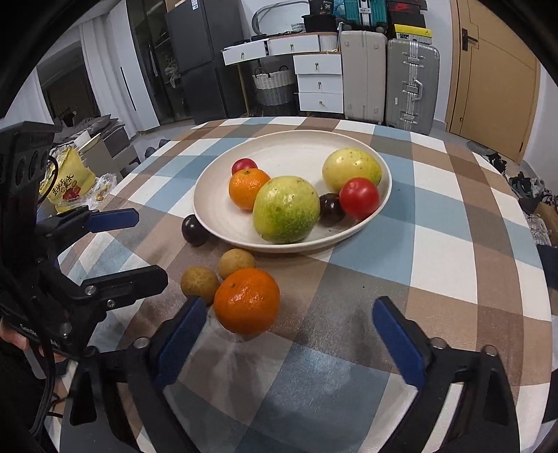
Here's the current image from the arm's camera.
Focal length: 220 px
Prompt: Estimate the distance from the camera to the dark plum seen at column 194, row 230. Give it in centimetres.
Response: About 19 centimetres from the camera.

Prompt: Could you work out the distance between the cream plate seen at column 289, row 153 and the dark plum seen at column 194, row 230? Give it in centimetres.
Response: It comes to 18 centimetres.

Prompt: distance from camera to the cream plate seen at column 289, row 153? Give it in centimetres.
Response: Maybe 30 centimetres.

Prompt: Which sits closer to the camera, the spot at pixel column 353, row 398 or the spot at pixel column 255, row 265, in this frame?
Response: The spot at pixel column 353, row 398 is nearer.

Prompt: Which has more distance from the camera: the spot at pixel column 148, row 255 or the spot at pixel column 449, row 121?
Response: The spot at pixel column 449, row 121.

Prompt: Between the spot at pixel column 137, row 273 and the spot at pixel column 248, row 108, what's closest to the camera?
Response: The spot at pixel column 137, row 273, it seems.

